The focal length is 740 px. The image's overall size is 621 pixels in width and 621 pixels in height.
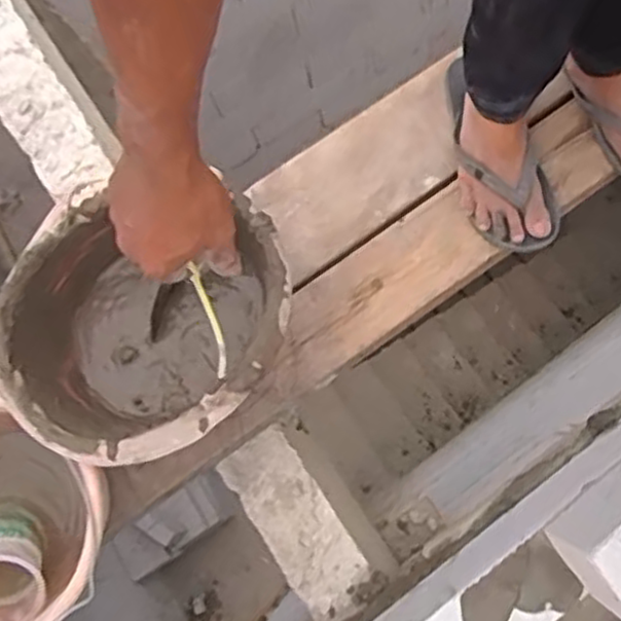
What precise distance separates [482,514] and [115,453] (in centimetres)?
49.2

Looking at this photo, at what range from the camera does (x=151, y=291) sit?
88.8cm

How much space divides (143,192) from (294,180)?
0.503 metres

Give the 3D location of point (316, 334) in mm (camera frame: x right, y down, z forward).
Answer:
(10, 28, 960)

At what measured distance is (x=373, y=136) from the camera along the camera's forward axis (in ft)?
3.265

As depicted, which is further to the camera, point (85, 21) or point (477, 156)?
point (85, 21)

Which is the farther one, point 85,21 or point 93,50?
point 93,50

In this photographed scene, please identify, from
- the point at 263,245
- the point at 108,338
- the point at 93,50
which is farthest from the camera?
the point at 93,50

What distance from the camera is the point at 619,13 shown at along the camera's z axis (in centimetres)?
79.8

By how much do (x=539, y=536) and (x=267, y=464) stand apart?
0.394m

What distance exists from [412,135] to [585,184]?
0.799 ft

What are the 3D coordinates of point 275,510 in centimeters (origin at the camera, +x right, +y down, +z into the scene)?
(-4.1, 25.5, 101.2)

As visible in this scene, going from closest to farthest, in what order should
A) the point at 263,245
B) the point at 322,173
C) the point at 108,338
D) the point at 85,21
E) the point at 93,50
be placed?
the point at 263,245 → the point at 108,338 → the point at 322,173 → the point at 85,21 → the point at 93,50

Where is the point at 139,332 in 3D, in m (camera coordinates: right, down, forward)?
(-0.192, 0.022, 0.896)

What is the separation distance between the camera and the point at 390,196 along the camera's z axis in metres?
0.969

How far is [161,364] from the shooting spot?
0.886m

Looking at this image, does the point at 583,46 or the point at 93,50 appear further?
the point at 93,50

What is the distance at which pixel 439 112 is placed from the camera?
0.988 meters

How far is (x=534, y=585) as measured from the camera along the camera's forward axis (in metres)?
0.731

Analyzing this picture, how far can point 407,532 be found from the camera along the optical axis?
3.873 ft

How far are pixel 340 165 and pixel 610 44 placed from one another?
0.379 m

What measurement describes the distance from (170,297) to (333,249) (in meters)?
0.213

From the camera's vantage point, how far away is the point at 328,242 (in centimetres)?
96.5
